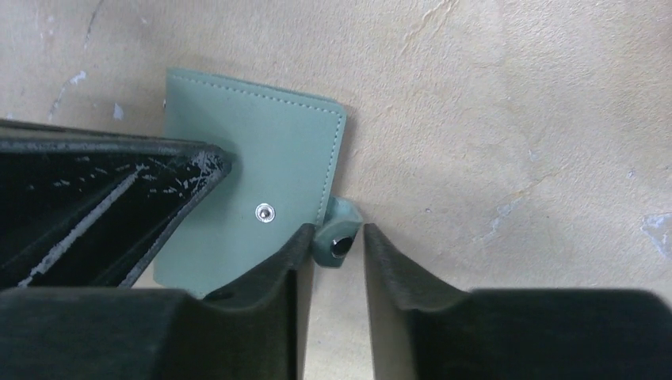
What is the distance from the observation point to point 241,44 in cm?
14.7

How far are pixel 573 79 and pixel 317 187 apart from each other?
119 mm

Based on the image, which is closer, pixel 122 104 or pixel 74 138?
pixel 74 138

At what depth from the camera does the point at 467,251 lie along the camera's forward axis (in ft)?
0.56

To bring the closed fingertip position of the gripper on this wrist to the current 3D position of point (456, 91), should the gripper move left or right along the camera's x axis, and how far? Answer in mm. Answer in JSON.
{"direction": "right", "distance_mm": 51}

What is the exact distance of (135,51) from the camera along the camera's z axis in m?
0.15

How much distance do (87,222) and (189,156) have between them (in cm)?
3.9

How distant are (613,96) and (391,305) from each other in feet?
0.48

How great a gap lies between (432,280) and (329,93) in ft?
0.32

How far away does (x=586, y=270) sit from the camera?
170 millimetres

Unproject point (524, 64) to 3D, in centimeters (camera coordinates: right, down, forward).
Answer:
(7.7, -5.5, 14.4)

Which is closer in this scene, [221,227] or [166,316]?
[166,316]

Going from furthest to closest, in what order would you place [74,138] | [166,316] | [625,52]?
1. [625,52]
2. [74,138]
3. [166,316]

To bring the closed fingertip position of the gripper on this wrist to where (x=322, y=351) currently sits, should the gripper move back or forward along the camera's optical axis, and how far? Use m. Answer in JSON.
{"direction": "forward", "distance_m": 0.043}

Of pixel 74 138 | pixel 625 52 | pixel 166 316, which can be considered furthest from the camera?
pixel 625 52

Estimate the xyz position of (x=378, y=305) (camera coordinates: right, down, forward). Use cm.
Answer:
(0.9, 2.9, 9.1)

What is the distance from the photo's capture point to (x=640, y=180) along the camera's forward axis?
0.511 feet

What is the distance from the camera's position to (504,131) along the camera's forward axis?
0.15 metres

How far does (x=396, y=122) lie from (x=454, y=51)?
37 millimetres

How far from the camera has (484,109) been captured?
15.0 centimetres

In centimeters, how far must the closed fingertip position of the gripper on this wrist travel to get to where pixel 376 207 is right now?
2.6

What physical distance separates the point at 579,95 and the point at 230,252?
0.17 m

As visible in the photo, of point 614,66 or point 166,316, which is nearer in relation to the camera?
point 166,316

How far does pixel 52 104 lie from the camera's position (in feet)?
0.52

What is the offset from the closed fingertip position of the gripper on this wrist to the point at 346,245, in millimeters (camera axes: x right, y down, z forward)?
(3, 6, -2)

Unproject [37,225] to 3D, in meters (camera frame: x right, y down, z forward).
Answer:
(-0.084, 0.008, 0.094)

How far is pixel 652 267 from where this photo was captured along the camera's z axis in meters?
0.17
